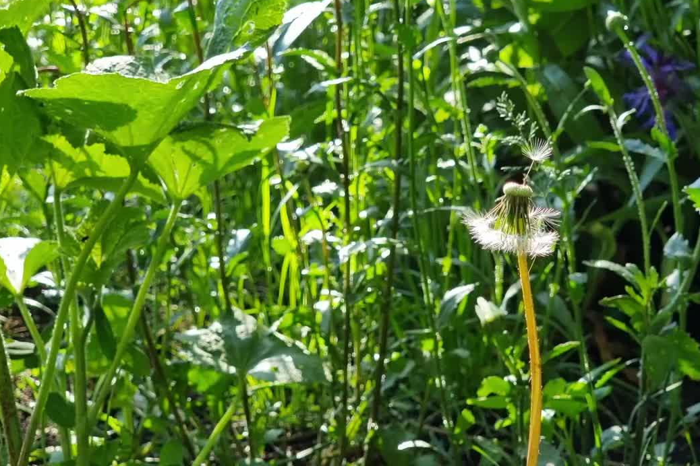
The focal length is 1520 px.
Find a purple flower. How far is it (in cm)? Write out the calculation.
Pixel: (661, 81)
Edge pixels: (646, 36), (672, 139)
Apparent size = sqrt((672 - 646)**2 + (139 - 36)**2) = 106 px
Physical size ~ 6.5 cm
Distance = focal length * physical size / apparent size = 1520 * 6.5 / 106 = 93.2 cm
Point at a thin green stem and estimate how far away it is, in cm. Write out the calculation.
Pixel: (133, 316)
Edge pixels: (90, 425), (179, 202)
Apparent size = sqrt((179 - 90)**2 + (425 - 202)**2) = 240 px
Physical size ~ 10.5 cm
Distance = focal length * physical size / apparent size = 1520 * 10.5 / 240 = 66.5 cm
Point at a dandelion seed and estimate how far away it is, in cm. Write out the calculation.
Pixel: (514, 223)
Edge pixels: (462, 219), (557, 232)
Apparent size = sqrt((557 - 462)**2 + (232 - 219)**2) = 96 px
Physical size ~ 3.7 cm
Distance = focal length * physical size / apparent size = 1520 * 3.7 / 96 = 58.6 cm
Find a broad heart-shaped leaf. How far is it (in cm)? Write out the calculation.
Pixel: (129, 103)
Edge pixels: (22, 92), (247, 52)
Apparent size = sqrt((247 - 22)**2 + (92 - 52)**2) = 229 px
Physical size ~ 9.2 cm
Distance = focal length * physical size / apparent size = 1520 * 9.2 / 229 = 61.1 cm
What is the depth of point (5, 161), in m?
0.63
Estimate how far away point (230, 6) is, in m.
0.65
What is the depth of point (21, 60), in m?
0.64
